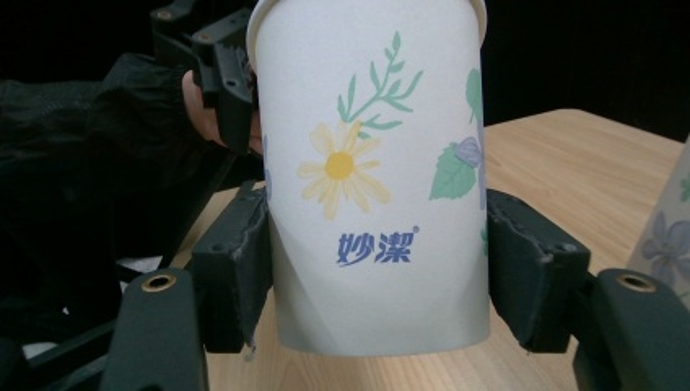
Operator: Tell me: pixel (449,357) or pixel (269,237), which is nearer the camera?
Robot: Pixel (269,237).
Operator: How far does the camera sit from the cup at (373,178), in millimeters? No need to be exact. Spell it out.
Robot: Seventy-two millimetres.
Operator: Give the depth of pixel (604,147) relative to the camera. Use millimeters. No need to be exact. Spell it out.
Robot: Four hundred twenty-seven millimetres.
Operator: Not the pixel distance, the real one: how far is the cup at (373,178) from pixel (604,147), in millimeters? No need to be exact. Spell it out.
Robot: Four hundred seventy-seven millimetres.
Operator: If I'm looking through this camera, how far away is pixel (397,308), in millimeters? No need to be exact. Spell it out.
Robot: Seventy-three millimetres.
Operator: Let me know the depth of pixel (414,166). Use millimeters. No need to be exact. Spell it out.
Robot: Seventy-two millimetres.
